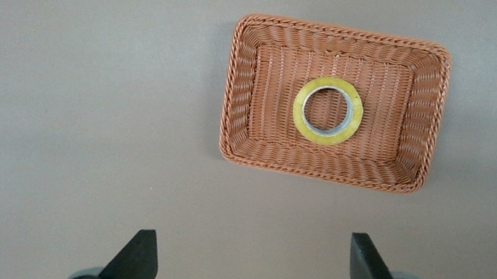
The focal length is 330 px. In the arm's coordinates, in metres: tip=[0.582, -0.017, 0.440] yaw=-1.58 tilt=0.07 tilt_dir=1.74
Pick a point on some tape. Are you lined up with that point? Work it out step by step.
Tape: at (335, 135)
Where the gripper would land: (286, 136)
Offset right in the picture: about 0.083 m
Offset up in the picture: about 0.007 m
Picture right, in the arm's axes = (cos(yaw), sin(yaw)) = (cos(-1.58), sin(-1.58)) = (-0.009, -1.000)
Picture up, in the arm's axes = (-sin(yaw), cos(yaw)) = (1.000, -0.009)
Move = offset right * picture right + offset up * picture up = 0.083 * (-0.009, -1.000) + 0.007 * (1.000, -0.009) = (0.006, -0.083) m
Goal = tip + move = (0.582, -0.017) + (0.006, -0.083) = (0.588, -0.100) m
Distance to move = sqrt(0.006^2 + (-0.083)^2) = 0.083 m
Lined up (within 0.02 m)? 0.083 >= 0.02, so no
